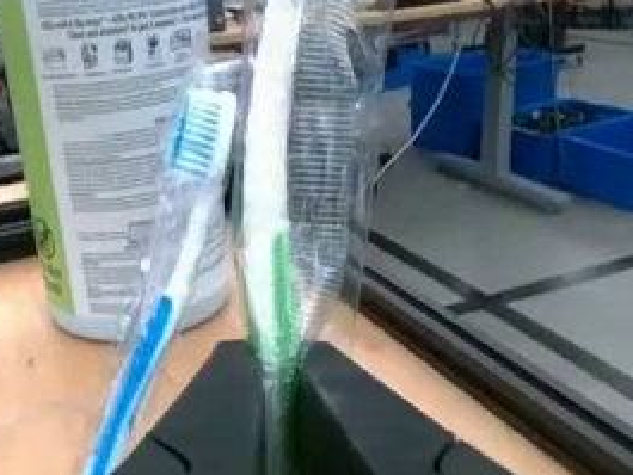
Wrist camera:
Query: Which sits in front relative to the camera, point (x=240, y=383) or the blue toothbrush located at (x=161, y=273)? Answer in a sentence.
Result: Comparing point (x=240, y=383) and the blue toothbrush located at (x=161, y=273), the smaller distance from the camera belongs to point (x=240, y=383).
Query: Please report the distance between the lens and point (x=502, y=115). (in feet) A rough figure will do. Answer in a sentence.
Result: Seen from the camera, point (x=502, y=115) lies at a depth of 10 ft.
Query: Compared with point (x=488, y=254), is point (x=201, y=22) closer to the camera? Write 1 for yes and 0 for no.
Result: 1
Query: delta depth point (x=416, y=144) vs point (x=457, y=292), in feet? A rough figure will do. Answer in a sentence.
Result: With point (x=457, y=292) set to zero depth, point (x=416, y=144) sits at 4 ft.
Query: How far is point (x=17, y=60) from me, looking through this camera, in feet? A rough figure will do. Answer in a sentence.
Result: The camera sees point (x=17, y=60) at a depth of 1 ft.
